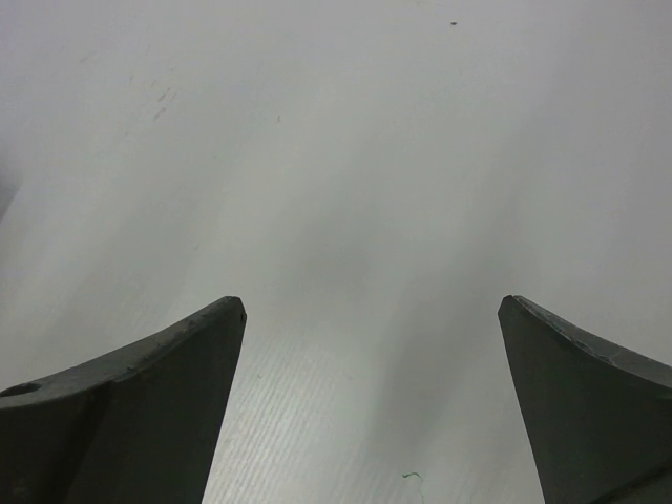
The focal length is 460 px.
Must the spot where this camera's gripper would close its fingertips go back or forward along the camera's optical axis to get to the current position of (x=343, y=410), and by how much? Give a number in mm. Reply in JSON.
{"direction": "forward", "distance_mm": 110}

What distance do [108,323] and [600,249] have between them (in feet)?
1.014

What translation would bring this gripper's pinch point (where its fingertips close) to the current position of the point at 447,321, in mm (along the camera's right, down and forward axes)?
(55, 24, 115)

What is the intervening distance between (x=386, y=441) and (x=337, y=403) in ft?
0.113

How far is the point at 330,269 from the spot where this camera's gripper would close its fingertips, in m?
0.138

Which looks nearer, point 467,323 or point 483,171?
point 467,323

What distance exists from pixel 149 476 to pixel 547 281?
237mm

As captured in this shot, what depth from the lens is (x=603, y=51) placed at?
0.302 meters

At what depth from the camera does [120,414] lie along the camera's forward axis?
0.082 m

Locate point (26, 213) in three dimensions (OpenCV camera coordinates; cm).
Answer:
(-21.5, -2.7, 33.4)

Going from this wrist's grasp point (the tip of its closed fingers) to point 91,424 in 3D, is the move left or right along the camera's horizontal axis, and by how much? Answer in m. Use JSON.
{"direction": "left", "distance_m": 0.050}

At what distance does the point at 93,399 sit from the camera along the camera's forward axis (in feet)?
0.246

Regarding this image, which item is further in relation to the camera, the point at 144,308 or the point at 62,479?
the point at 144,308

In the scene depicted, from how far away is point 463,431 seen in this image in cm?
24.5

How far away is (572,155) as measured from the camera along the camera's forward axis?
0.283 metres

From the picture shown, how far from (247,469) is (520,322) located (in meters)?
0.194

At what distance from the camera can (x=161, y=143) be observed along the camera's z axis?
0.335 metres

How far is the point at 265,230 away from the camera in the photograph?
0.987 feet

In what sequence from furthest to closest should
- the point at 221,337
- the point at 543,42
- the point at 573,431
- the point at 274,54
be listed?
the point at 274,54 > the point at 543,42 > the point at 221,337 > the point at 573,431

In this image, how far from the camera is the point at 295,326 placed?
0.279m

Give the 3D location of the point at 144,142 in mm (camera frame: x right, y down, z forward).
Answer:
(-136, -79, 337)

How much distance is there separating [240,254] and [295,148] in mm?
82

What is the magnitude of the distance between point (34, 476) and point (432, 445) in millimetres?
218

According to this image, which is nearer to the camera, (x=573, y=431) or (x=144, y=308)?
(x=573, y=431)

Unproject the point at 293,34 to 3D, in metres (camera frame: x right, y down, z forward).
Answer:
(-0.031, -0.165, 0.347)

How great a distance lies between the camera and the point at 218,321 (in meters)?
0.128

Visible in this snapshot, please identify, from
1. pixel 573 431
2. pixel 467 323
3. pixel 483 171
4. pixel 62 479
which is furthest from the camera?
pixel 483 171
